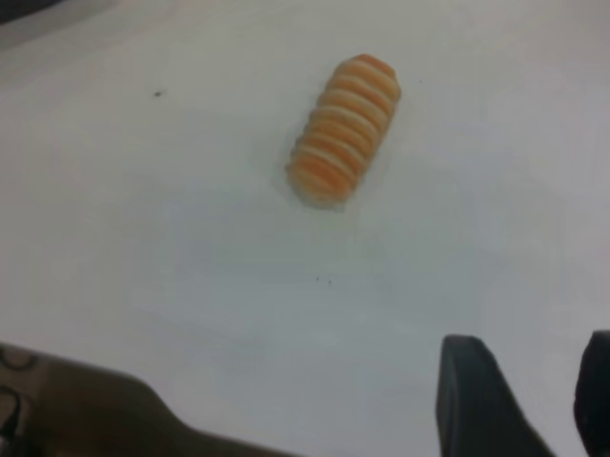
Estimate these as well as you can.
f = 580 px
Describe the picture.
An orange-brown, ridged item that looks like a bread roll lies on a white surface, with dark gripper fingers at the lower right.

Estimate depth: the bread at [344, 129].
~46 centimetres

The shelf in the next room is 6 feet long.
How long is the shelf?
6 feet

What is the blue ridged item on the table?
The ridged item isn't blue; it's orange-brown and looks like a small bread roll or pastry.

what is distance of the surface at [467, 203] to the camera
~48 centimetres

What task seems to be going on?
A gripper seems to be about to pick up the item lying on the white surface.

